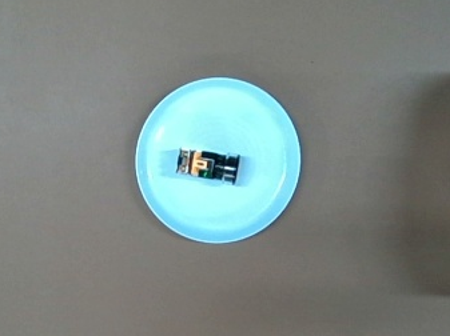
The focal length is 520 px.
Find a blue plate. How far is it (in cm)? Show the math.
Location: (225, 116)
Opposite edges: (218, 78), (218, 242)
Size in pixels = 242 - 78 = 164 px
Physical size ≈ 18.5 cm
Depth = focal length × physical size / size in pixels = 520 × 18.5 / 164 = 58.7 cm
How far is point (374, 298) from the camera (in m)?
0.618
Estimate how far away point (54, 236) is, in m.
0.624
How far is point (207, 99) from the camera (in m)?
0.584
